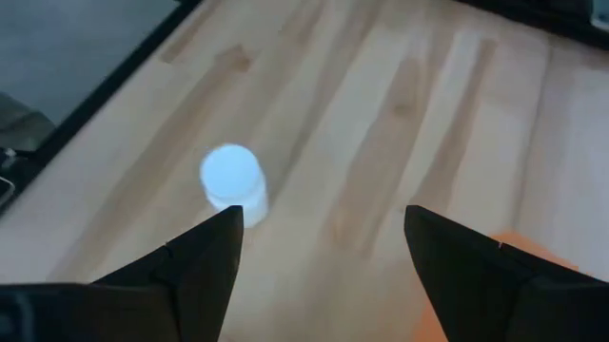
what is distance of the point at (247, 177) to the camera
(in inches) A rough figure will do. 7 in
Give the depth of the point at (498, 216) relative to the camera. (in inches) A rough figure will do. 10 in
Distance between the point at (498, 216) and the point at (247, 177) please
(in inches) A rough figure will do. 8 in
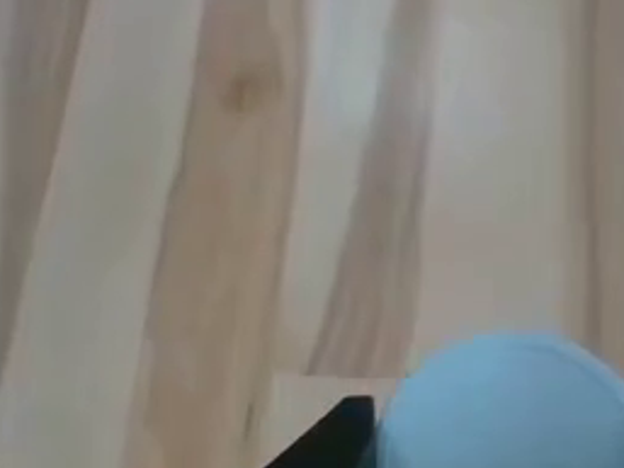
what is distance of the point at (258, 461) to the camera
(in inches) A rough figure will do. 9 in
Give the depth of the point at (620, 156) relative to the camera. (in inches) A rough figure will do. 10 in
Distance between the point at (44, 427) and the point at (404, 129) please
(in inches) A rough figure will do. 6 in
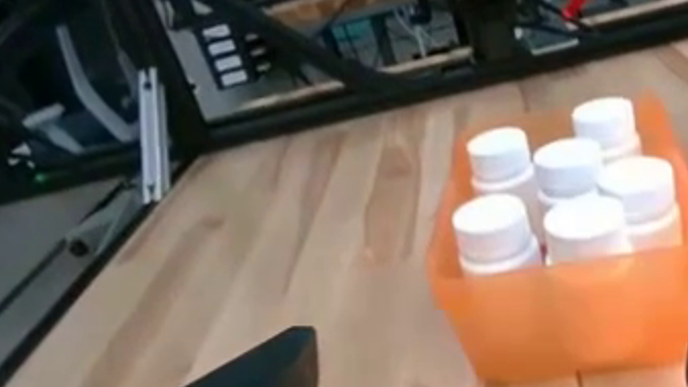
what is distance of the point at (147, 135) to the camera
(in inches) A rough figure will do. 29 in
Give the depth of the point at (479, 300) relative to the camera. (in inches) A rough figure will do. 11 in
Distance between the point at (440, 383) and the point at (210, 249) please
(in inches) A rough figure will do. 11 in
